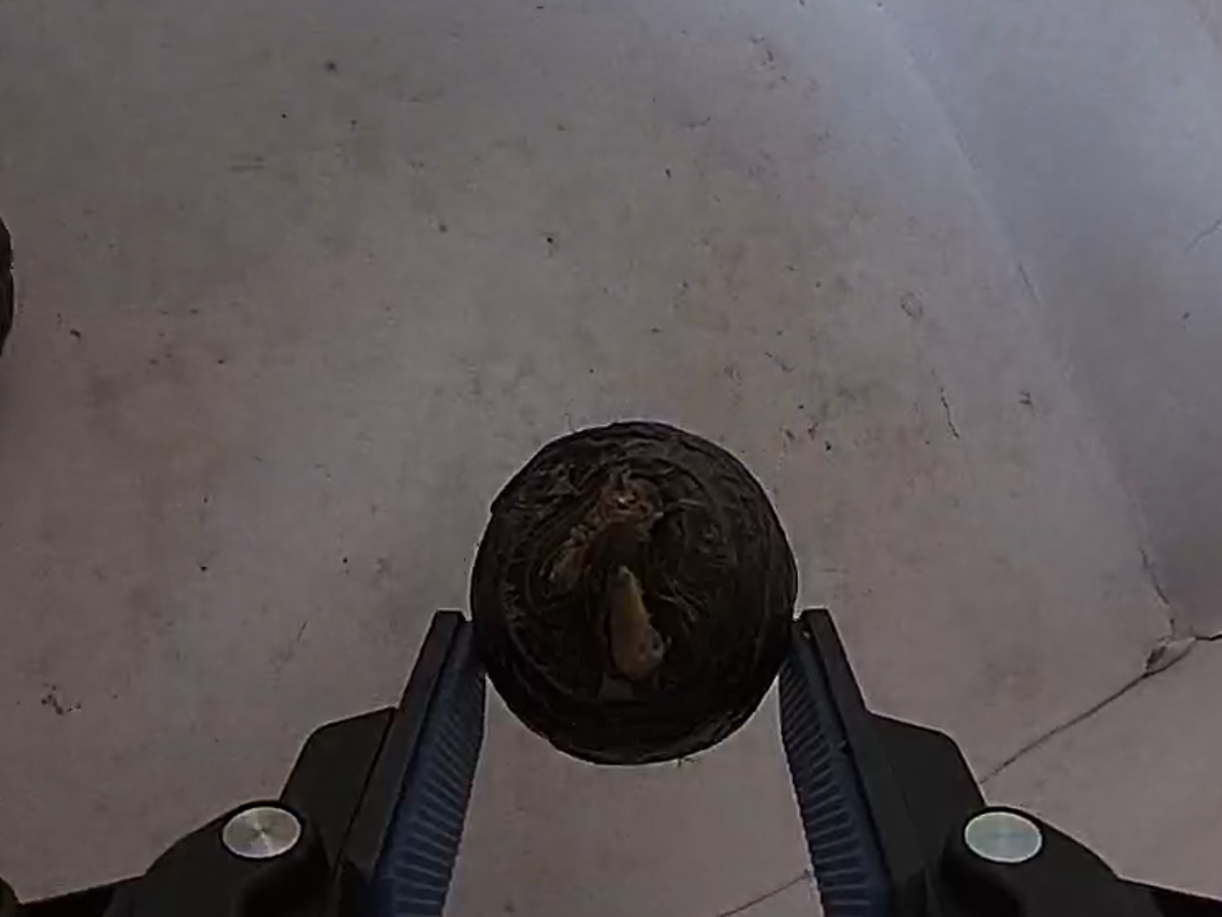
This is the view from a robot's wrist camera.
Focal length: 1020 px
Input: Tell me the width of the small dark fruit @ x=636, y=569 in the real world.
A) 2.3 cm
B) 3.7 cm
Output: B)
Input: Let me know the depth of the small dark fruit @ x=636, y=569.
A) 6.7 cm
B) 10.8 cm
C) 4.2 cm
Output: B)
